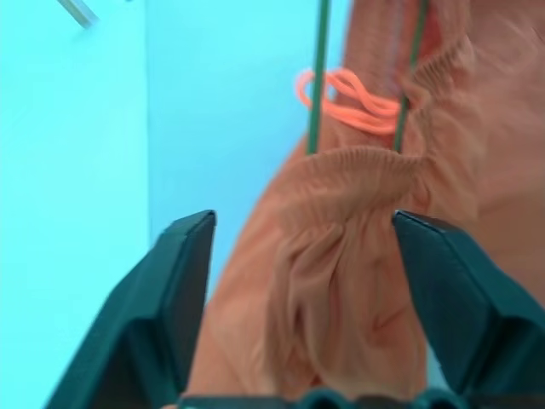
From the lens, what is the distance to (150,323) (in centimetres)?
6.2

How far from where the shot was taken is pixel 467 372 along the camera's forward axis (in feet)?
0.233

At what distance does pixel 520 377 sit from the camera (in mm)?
63

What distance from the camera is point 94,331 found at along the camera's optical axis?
0.061m

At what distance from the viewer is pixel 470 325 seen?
6.9 centimetres

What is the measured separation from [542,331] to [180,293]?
6.8cm

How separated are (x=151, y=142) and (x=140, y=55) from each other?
0.214m

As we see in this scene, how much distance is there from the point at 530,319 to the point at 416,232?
1.36 inches

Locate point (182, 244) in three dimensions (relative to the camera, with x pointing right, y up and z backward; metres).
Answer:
(-0.020, -0.009, -0.077)

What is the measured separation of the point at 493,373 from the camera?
0.223 ft

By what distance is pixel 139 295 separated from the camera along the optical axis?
6.6 cm

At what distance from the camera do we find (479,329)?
6.7 centimetres

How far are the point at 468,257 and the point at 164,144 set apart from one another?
1.343 ft

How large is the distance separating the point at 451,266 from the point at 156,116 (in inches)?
18.04

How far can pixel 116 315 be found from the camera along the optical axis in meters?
0.063

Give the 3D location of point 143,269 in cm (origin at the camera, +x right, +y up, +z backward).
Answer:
(-2.7, -1.4, -7.1)

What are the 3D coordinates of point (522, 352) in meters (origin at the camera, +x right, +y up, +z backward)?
(0.047, -0.028, -0.062)
